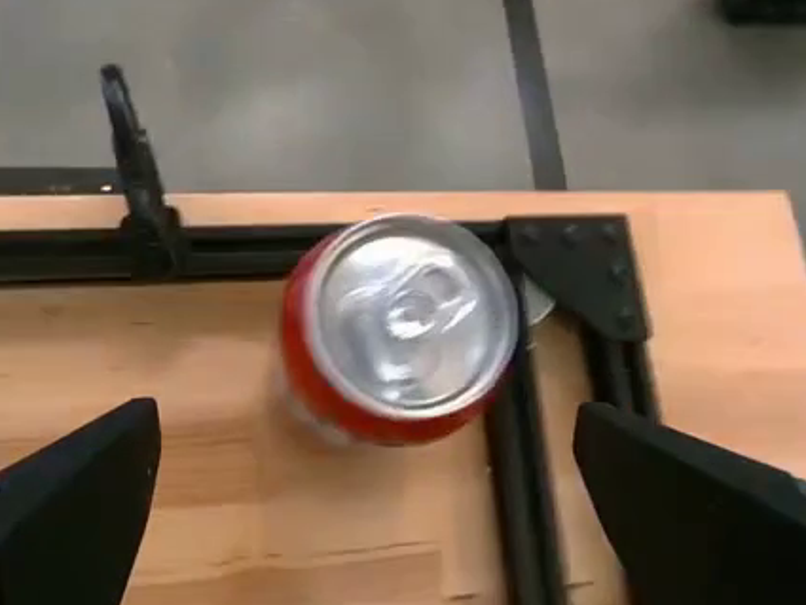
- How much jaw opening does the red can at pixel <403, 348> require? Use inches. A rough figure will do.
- I'd put it at 3 inches.
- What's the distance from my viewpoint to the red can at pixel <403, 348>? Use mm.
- 218 millimetres or so.
